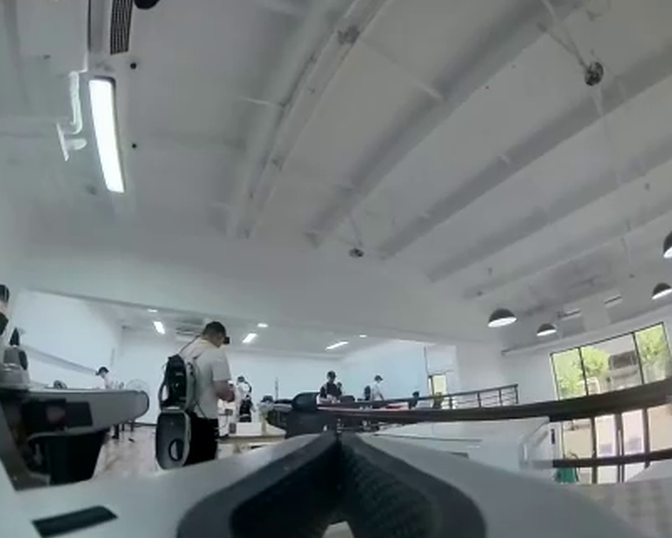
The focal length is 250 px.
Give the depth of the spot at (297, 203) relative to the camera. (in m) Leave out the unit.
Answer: 3.562
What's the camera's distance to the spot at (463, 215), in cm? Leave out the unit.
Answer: 383.6
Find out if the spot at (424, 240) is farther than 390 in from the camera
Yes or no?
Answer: No.
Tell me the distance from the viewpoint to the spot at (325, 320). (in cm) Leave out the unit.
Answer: 399.2
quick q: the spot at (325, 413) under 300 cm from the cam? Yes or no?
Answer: Yes.
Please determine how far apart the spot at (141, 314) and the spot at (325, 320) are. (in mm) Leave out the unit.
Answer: 4794
